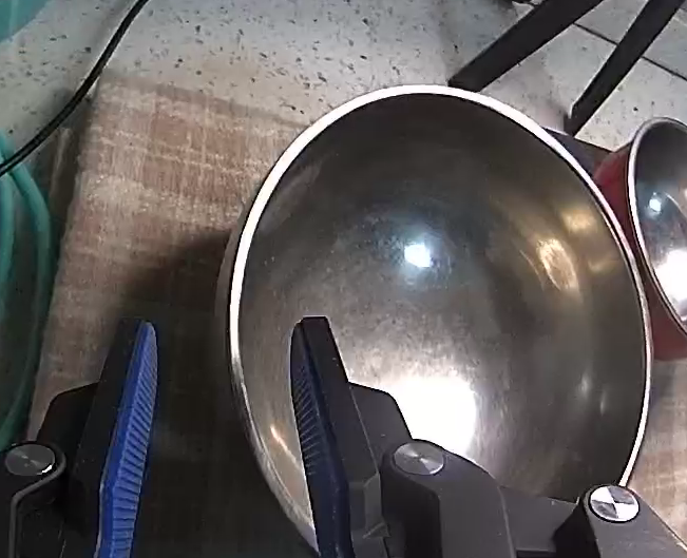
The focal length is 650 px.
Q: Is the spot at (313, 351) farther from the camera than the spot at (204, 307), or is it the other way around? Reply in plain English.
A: Looks like the spot at (204, 307).
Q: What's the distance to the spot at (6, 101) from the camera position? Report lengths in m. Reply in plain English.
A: It's roughly 0.222 m from the lens.
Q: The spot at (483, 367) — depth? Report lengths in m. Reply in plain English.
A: The spot at (483, 367) sits about 0.212 m away.
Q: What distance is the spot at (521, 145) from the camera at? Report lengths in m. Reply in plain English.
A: Depth: 0.201 m.
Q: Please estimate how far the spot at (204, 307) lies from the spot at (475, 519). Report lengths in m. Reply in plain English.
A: Around 0.149 m.
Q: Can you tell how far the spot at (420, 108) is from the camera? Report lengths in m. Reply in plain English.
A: About 0.185 m.
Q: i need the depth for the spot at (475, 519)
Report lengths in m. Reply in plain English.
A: About 0.075 m.
